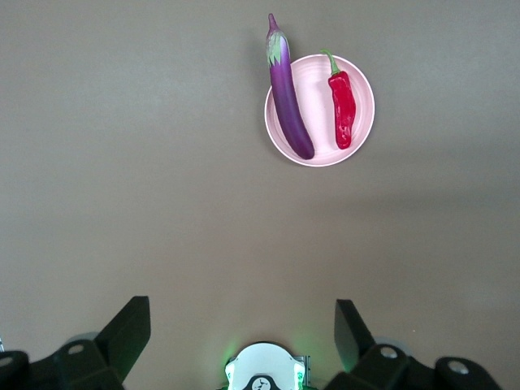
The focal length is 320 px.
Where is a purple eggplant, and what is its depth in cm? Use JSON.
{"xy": [288, 101], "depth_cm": 53.5}
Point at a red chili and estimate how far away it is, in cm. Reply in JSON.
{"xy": [343, 109], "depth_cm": 55.4}
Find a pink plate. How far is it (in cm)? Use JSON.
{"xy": [316, 106], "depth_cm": 58.5}
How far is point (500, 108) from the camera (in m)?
0.575
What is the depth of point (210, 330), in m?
0.733
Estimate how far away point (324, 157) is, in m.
0.604
